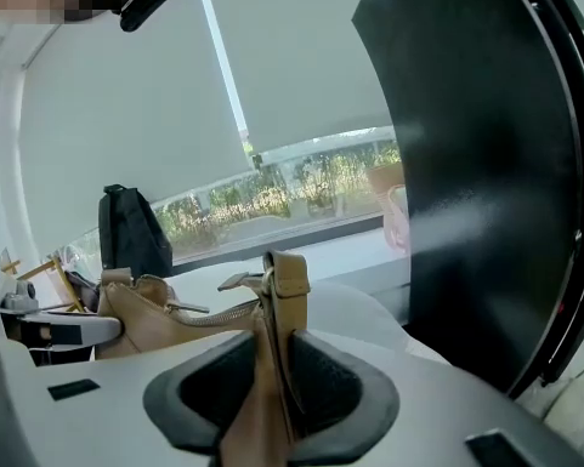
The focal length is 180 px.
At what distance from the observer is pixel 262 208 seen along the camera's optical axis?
2.490ft

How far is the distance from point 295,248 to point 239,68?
719mm

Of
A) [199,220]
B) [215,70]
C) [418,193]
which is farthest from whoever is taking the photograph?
[199,220]

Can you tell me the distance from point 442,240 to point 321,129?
48.3 cm

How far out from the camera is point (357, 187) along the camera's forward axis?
2.411 ft

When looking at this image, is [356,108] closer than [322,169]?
Yes

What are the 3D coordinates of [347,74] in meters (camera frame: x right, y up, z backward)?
(0.208, 0.564, -0.521)

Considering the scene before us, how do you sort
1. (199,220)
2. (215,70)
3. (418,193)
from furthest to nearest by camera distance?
(199,220), (215,70), (418,193)

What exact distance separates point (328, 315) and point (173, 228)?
2.665 ft

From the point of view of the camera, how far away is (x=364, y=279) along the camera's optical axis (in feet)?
1.487

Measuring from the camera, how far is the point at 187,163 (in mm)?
608

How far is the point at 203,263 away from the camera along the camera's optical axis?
0.747 metres

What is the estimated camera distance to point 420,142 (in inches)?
11.96

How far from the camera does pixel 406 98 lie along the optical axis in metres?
0.292

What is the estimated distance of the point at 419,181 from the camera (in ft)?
1.114

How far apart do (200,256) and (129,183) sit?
46.4 cm

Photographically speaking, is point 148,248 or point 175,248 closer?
point 148,248

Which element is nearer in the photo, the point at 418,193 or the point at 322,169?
the point at 418,193

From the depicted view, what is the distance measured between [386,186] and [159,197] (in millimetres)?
834

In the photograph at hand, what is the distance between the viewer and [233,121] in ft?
1.888

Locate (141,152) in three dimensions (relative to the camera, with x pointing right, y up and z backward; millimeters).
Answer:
(-616, 343, -578)

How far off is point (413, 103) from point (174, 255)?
1.024 meters

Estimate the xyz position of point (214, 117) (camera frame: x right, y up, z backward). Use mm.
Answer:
(-278, 430, -568)
